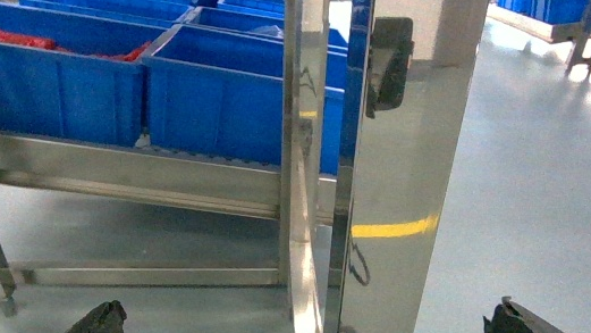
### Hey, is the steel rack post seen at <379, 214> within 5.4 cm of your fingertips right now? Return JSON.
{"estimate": false}

